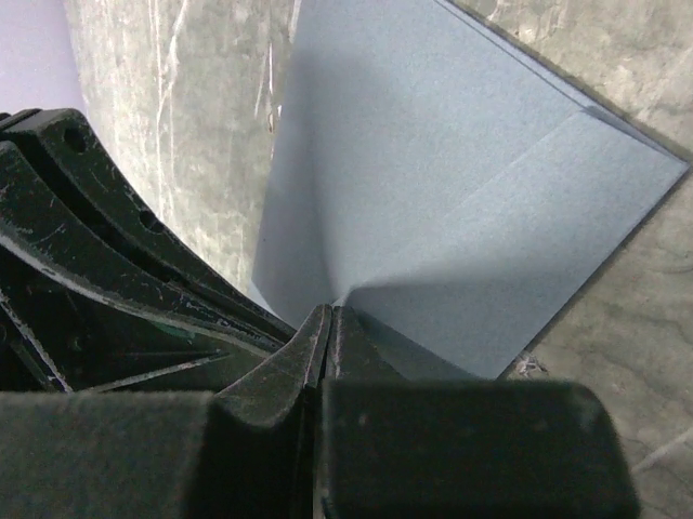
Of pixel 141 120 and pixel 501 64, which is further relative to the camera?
pixel 141 120

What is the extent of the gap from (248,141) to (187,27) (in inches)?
2.93

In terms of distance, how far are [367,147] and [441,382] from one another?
10.0cm

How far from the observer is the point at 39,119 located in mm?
138

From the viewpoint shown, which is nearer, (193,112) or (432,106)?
(432,106)

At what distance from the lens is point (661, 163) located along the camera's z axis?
0.225 feet

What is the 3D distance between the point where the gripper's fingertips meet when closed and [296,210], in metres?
0.04

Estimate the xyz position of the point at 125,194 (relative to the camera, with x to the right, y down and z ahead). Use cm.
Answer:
(-7.2, -2.1, 15.3)

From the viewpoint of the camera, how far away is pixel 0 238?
0.12 metres

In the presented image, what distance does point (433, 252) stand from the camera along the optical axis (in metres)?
0.12

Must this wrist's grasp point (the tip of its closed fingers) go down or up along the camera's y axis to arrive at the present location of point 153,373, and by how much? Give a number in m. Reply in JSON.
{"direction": "down", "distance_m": 0.019}

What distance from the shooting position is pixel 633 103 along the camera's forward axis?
71 mm

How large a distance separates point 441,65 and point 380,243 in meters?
0.05

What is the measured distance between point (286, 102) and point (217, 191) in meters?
0.09

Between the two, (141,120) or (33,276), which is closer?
(33,276)

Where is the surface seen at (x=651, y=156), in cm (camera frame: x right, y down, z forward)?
(4.6, -1.6, 6.9)

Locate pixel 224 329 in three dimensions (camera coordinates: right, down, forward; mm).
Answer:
(-38, 22, 148)

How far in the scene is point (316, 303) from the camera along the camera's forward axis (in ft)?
0.57

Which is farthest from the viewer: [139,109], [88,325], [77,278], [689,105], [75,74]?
[75,74]

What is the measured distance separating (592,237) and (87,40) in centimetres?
51.5

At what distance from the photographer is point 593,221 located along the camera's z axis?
0.08m

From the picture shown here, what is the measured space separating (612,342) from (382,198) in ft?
0.21

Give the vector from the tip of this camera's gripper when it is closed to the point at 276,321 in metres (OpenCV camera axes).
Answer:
(-0.021, 0.003, 0.012)

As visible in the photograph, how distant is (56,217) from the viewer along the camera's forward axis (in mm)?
130

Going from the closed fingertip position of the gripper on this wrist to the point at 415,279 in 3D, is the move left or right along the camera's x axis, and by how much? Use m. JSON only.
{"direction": "right", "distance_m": 0.021}

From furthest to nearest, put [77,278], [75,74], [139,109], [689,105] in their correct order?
[75,74] → [139,109] → [77,278] → [689,105]

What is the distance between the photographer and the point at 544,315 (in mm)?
93
